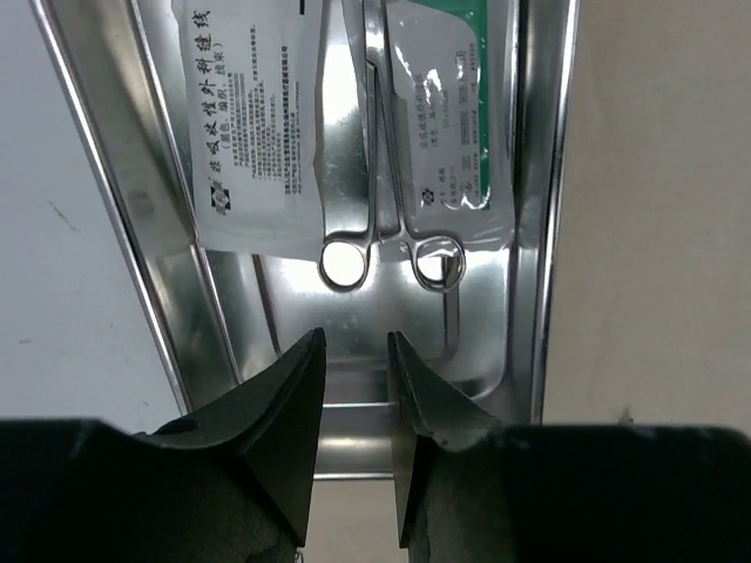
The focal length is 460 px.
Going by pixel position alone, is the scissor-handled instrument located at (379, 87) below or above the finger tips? above
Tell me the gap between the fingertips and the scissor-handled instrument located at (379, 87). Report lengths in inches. 3.7 in
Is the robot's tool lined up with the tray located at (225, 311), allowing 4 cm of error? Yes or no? no
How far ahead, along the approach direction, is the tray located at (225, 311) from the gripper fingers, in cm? 5.2 cm
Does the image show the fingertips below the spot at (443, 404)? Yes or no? no
